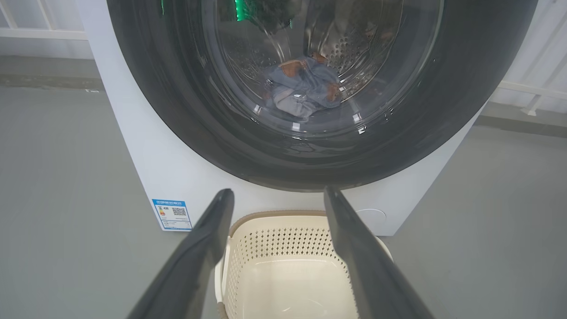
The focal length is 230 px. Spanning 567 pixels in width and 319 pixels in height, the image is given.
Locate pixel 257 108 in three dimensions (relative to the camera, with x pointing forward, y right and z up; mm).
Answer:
(366, -42, 83)

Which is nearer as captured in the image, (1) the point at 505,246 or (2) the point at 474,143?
(1) the point at 505,246

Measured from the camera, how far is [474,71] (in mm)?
268

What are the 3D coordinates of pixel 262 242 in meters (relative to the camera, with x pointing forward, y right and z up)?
(0.502, -0.044, -0.181)

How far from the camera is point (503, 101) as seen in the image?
3.999 feet

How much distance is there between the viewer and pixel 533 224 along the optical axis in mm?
666

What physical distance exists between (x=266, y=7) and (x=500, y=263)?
2.624 feet

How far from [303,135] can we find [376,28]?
198 mm

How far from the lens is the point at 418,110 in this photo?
12.68 inches

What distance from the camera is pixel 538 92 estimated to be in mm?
1102

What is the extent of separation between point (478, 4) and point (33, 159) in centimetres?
107.2

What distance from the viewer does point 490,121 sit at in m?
1.163

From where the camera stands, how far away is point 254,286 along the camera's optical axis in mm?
487

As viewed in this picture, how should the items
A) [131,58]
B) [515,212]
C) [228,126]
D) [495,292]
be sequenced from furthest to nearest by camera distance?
[515,212] > [495,292] > [228,126] > [131,58]

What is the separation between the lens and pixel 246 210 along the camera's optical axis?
1.624ft

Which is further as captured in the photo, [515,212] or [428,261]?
[515,212]

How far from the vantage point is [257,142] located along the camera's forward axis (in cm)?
35.1

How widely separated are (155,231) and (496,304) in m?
0.796

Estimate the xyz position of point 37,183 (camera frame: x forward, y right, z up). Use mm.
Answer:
(606, -685, -67)

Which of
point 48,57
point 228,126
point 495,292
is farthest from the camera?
point 48,57

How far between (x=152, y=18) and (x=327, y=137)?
283 mm

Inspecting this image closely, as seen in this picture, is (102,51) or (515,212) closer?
(102,51)

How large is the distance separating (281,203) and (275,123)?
0.613 ft
